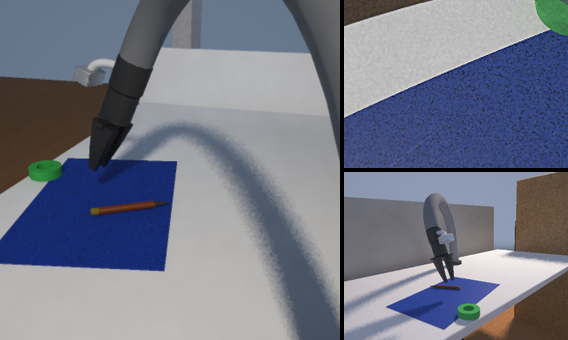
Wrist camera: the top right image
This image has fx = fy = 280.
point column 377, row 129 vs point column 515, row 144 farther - point column 377, row 129
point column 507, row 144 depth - 0.192 metres
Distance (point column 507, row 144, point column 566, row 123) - 0.044 metres
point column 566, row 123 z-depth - 0.182 metres
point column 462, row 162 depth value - 0.199 metres
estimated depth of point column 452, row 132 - 0.209 metres
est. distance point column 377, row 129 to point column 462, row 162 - 0.079 metres
